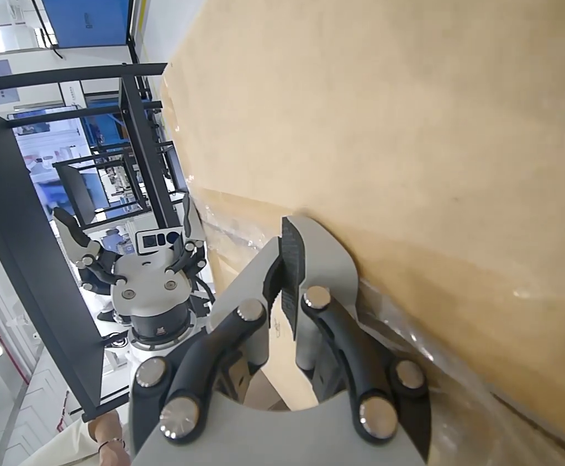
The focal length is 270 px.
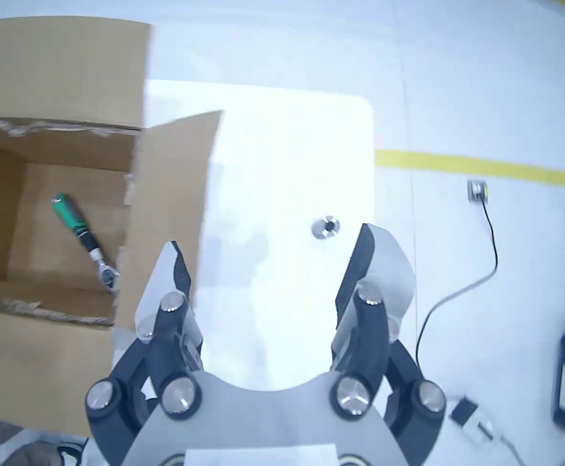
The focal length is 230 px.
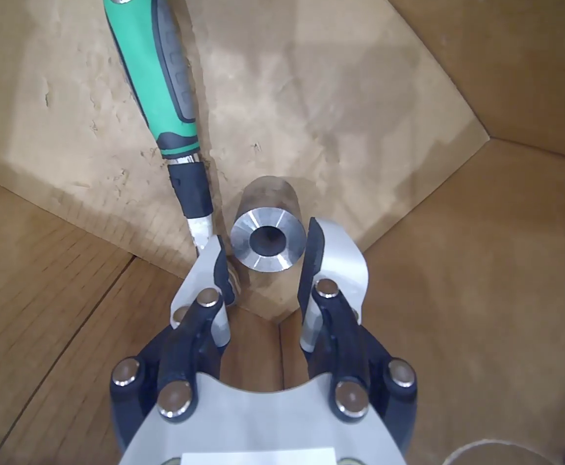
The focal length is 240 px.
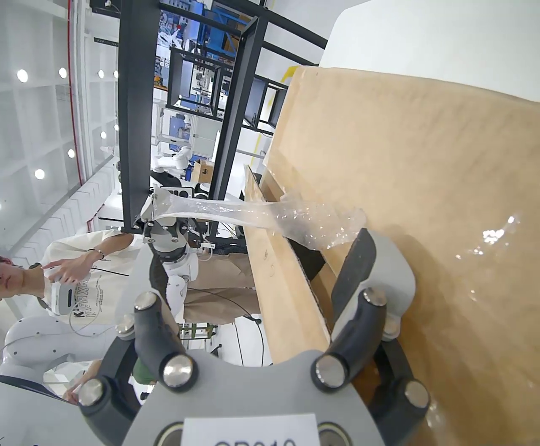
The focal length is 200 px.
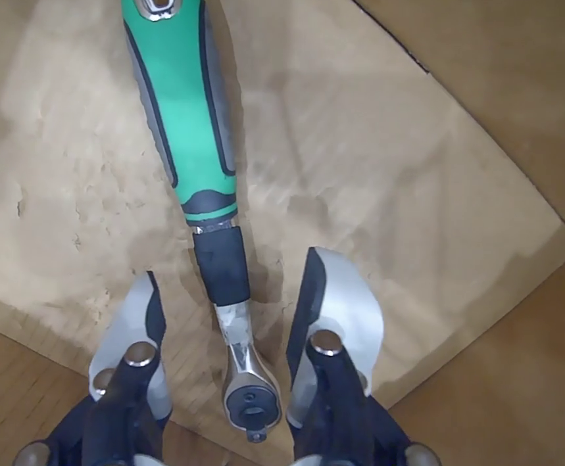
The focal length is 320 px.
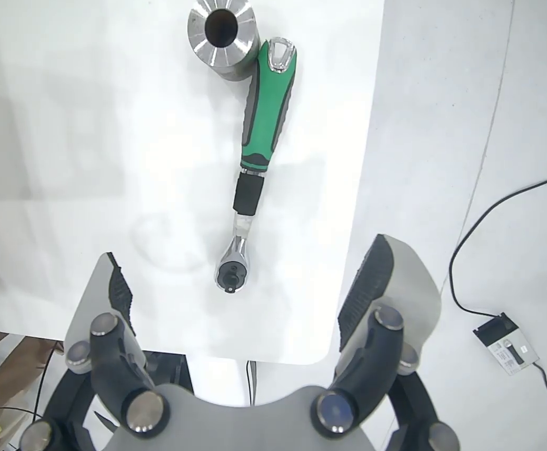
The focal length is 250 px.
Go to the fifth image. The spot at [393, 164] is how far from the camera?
14.0 cm.

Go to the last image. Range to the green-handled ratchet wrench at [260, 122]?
18.1 cm.

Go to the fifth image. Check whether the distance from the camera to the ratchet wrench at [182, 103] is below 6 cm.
No.

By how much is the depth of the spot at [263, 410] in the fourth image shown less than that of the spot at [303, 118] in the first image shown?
5.1 cm.

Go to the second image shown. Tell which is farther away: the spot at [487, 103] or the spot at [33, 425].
The spot at [487, 103].

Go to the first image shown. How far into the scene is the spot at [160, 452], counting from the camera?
5.5 cm.

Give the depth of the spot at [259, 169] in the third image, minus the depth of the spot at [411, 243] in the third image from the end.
5.8 cm.

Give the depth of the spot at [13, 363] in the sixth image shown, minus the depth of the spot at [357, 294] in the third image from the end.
64.0 cm.

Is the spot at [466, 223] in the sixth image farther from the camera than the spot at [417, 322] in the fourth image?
Yes.

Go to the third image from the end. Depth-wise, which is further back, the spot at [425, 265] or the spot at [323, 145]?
The spot at [323, 145].

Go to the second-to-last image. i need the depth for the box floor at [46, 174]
12.7 cm.

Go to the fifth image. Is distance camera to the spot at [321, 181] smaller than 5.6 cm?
No.

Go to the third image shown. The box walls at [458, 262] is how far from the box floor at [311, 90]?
12.4 cm.

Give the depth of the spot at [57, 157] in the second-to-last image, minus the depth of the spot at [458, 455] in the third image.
3.7 cm.

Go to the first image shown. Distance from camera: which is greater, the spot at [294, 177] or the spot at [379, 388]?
The spot at [294, 177].

